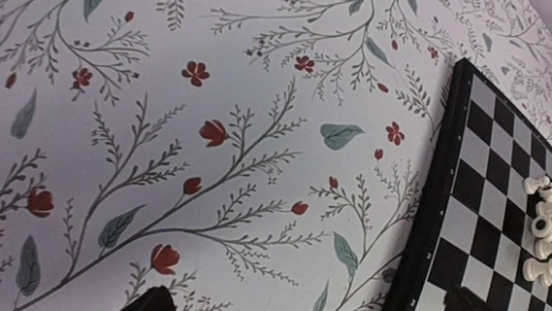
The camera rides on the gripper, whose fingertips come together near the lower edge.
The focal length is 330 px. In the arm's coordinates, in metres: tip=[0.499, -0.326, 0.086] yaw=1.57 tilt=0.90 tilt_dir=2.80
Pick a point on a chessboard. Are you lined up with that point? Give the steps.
Chessboard: pixel (470, 239)
Where the gripper would land if lowered vertically: (252, 292)
Error right in the image ≈ 0.151 m
Error up in the image ≈ 0.027 m
Image right, in the arm's axes = (cos(yaw), sin(yaw)) = (cos(1.57), sin(1.57)) = (0.001, 1.000)
Image up, in the arm's axes = (-sin(yaw), cos(yaw)) = (-1.000, 0.001)
Move = error right · image right + error up · image up = 0.151 · (0.001, 1.000) + 0.027 · (-1.000, 0.001) = (-0.027, 0.151) m
Target = tip + move = (0.499, -0.326) + (-0.027, 0.151) = (0.472, -0.175) m
Length of the move = √((-0.027)² + 0.151²) = 0.153 m
Lined up (within 0.02 m)? 0.153 ≥ 0.02, so no
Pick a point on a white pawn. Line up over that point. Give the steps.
White pawn: pixel (534, 185)
Where the gripper would land if lowered vertically: (252, 292)
Error right in the image ≈ 0.245 m
Error up in the image ≈ 0.071 m
Image right, in the arm's axes = (cos(yaw), sin(yaw)) = (cos(1.57), sin(1.57)) = (0.001, 1.000)
Image up, in the arm's axes = (-sin(yaw), cos(yaw)) = (-1.000, 0.001)
Move = error right · image right + error up · image up = 0.245 · (0.001, 1.000) + 0.071 · (-1.000, 0.001) = (-0.071, 0.245) m
Target = tip + move = (0.499, -0.326) + (-0.071, 0.245) = (0.428, -0.081) m
Length of the move = √((-0.071)² + 0.245²) = 0.255 m
Lined up to begin with (within 0.02 m)? 0.255 ≥ 0.02, so no
